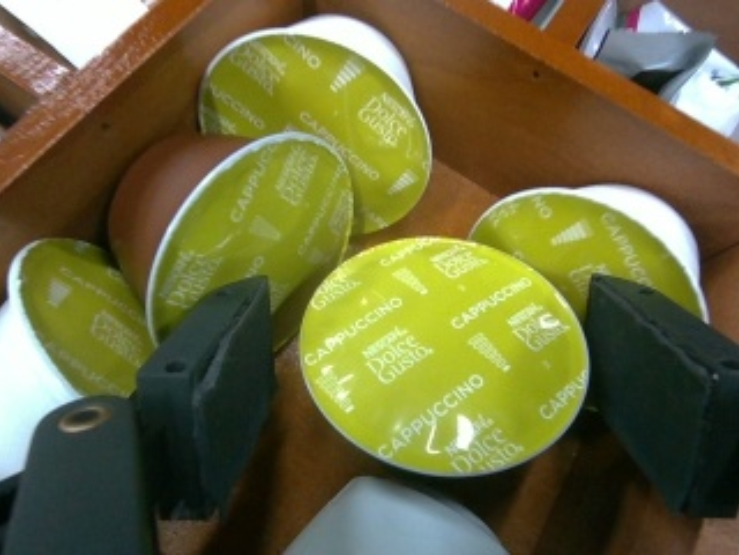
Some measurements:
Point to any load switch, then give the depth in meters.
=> I don't see the load switch anywhere in the frame.
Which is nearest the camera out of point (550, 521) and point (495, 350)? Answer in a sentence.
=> Point (495, 350) sits closer.
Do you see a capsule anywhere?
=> yes
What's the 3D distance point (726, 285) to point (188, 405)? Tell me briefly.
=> About 0.106 m apart.
